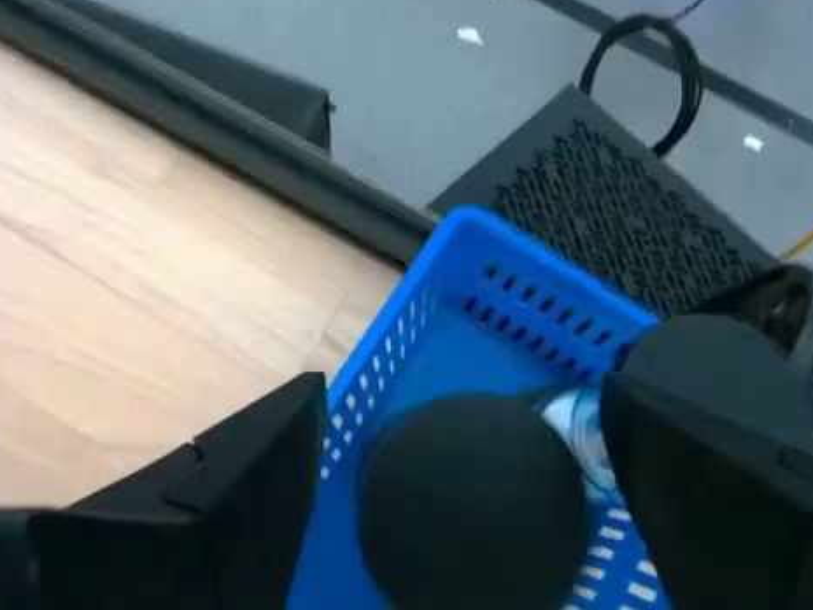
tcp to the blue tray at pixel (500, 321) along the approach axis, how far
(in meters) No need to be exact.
0.10
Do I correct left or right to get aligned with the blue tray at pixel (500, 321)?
right
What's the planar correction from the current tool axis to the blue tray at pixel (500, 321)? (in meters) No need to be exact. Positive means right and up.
(0.02, -0.03)
